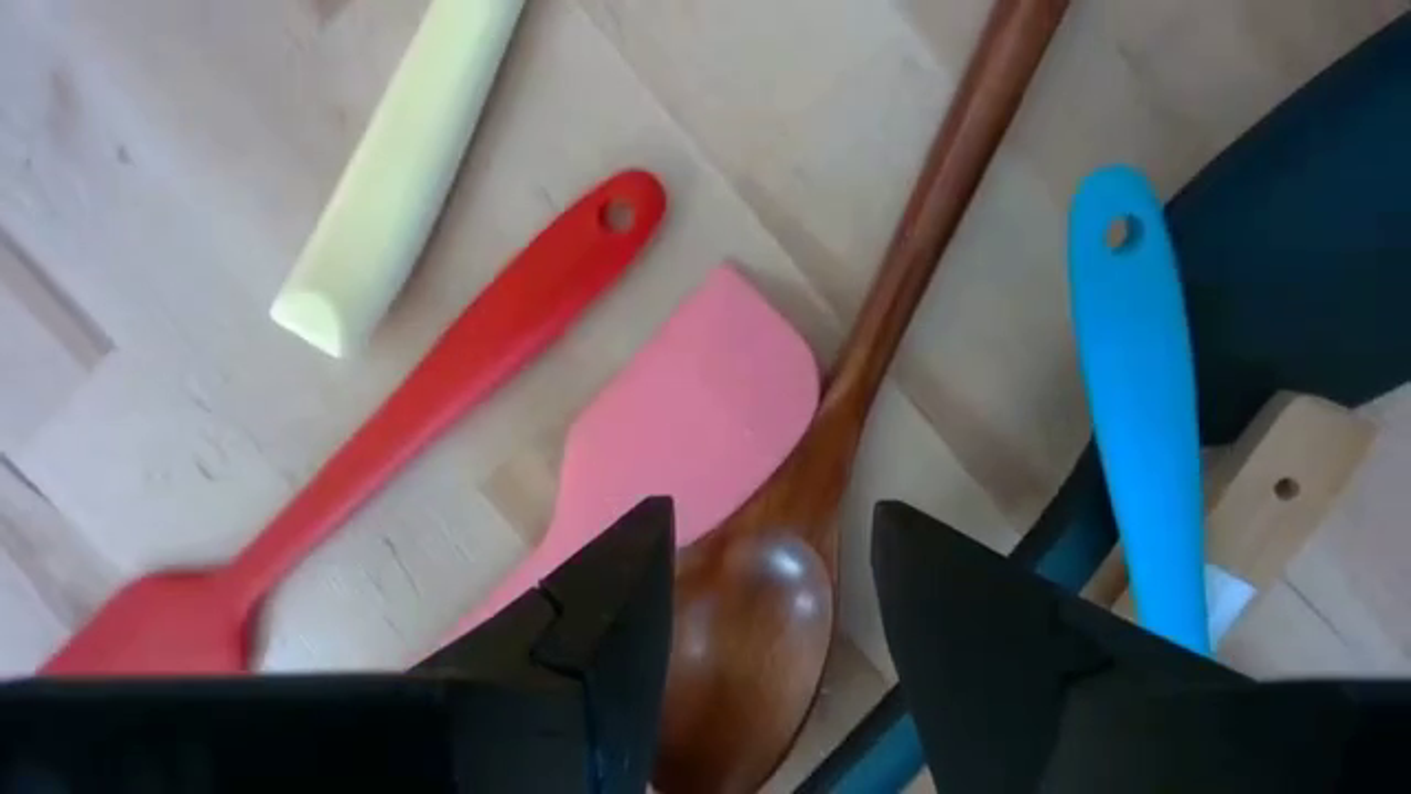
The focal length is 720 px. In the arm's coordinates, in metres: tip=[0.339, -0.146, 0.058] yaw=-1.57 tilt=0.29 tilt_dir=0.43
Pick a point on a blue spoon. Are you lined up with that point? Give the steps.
Blue spoon: pixel (1129, 307)
Going straight down, the gripper lands at: (784, 479)
Gap right in the image ≈ 0.055 m
Gap up in the image ≈ 0.033 m
Image right, in the arm's axes = (cos(yaw), sin(yaw)) = (cos(-1.57), sin(-1.57)) = (0.001, -1.000)
Image up, in the arm's axes = (-sin(yaw), cos(yaw)) = (1.000, 0.001)
Move = gap right * image right + gap up * image up = 0.055 * (0.001, -1.000) + 0.033 * (1.000, 0.001) = (0.033, -0.055) m
Goal = tip + move = (0.339, -0.146) + (0.033, -0.055) = (0.372, -0.201) m
Distance to move = sqrt(0.033^2 + (-0.055)^2) = 0.064 m
Lined up (within 0.02 m)? 0.064 >= 0.02, so no
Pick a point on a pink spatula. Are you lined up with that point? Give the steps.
Pink spatula: pixel (688, 431)
Going straight down, the gripper lands at: (784, 479)
Gap right in the image ≈ -0.020 m
Gap up in the image ≈ 0.010 m
Image right, in the arm's axes = (cos(yaw), sin(yaw)) = (cos(-1.57), sin(-1.57)) = (0.001, -1.000)
Image up, in the arm's axes = (-sin(yaw), cos(yaw)) = (1.000, 0.001)
Move = gap right * image right + gap up * image up = -0.020 * (0.001, -1.000) + 0.010 * (1.000, 0.001) = (0.010, 0.020) m
Goal = tip + move = (0.339, -0.146) + (0.010, 0.020) = (0.349, -0.126) m
Distance to move = sqrt(0.010^2 + 0.020^2) = 0.022 m
Lined up (within 0.02 m)? 0.022 >= 0.02, so no
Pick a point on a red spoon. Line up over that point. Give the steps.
Red spoon: pixel (173, 627)
Going straight down, the gripper lands at: (784, 479)
Gap right in the image ≈ -0.150 m
Gap up in the image ≈ -0.041 m
Image right, in the arm's axes = (cos(yaw), sin(yaw)) = (cos(-1.57), sin(-1.57)) = (0.001, -1.000)
Image up, in the arm's axes = (-sin(yaw), cos(yaw)) = (1.000, 0.001)
Move = gap right * image right + gap up * image up = -0.150 * (0.001, -1.000) + (-0.041) * (1.000, 0.001) = (-0.041, 0.150) m
Goal = tip + move = (0.339, -0.146) + (-0.041, 0.150) = (0.298, 0.004) m
Distance to move = sqrt((-0.041)^2 + 0.150^2) = 0.156 m
Already lined up (within 0.02 m)? 0.156 >= 0.02, so no
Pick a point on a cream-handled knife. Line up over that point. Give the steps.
Cream-handled knife: pixel (364, 243)
Going straight down, the gripper lands at: (784, 479)
Gap right in the image ≈ -0.085 m
Gap up in the image ≈ 0.049 m
Image right, in the arm's axes = (cos(yaw), sin(yaw)) = (cos(-1.57), sin(-1.57)) = (0.001, -1.000)
Image up, in the arm's axes = (-sin(yaw), cos(yaw)) = (1.000, 0.001)
Move = gap right * image right + gap up * image up = -0.085 * (0.001, -1.000) + 0.049 * (1.000, 0.001) = (0.049, 0.085) m
Goal = tip + move = (0.339, -0.146) + (0.049, 0.085) = (0.388, -0.061) m
Distance to move = sqrt(0.049^2 + 0.085^2) = 0.098 m
Already lined up (within 0.02 m)? 0.098 >= 0.02, so no
